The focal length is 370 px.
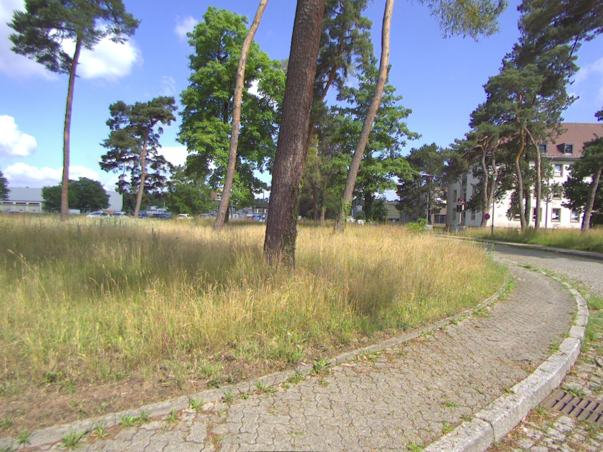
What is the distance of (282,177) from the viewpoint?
21.4 ft

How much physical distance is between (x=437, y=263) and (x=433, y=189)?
6949 cm

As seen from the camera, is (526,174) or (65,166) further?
(526,174)

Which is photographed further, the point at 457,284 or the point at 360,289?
the point at 457,284

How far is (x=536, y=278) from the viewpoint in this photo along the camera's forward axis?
9.51 meters

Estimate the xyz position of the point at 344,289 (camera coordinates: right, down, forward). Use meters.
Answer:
(0.62, 0.89, 5.45)

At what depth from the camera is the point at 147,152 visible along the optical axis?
1614 inches

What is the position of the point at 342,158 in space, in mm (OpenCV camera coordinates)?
(3077, -4999, 28787)

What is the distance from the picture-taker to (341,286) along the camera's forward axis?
4.68 m

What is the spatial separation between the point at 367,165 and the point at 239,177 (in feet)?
35.3

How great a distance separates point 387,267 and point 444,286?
1.06 meters

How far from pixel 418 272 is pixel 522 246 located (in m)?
19.3

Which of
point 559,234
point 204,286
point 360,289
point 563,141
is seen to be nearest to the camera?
point 360,289

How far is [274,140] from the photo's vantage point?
6.65 m

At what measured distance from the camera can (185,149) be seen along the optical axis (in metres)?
31.0

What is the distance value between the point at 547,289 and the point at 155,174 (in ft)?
138

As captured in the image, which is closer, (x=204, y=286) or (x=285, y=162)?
(x=204, y=286)

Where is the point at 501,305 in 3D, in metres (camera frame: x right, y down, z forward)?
(3.40, 1.31, 6.48)

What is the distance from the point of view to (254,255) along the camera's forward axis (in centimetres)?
673

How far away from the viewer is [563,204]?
61.9 m

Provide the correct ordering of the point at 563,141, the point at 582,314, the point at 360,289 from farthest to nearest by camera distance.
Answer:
the point at 563,141 → the point at 582,314 → the point at 360,289

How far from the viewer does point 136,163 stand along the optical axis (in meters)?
40.2

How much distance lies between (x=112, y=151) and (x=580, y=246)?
3987cm
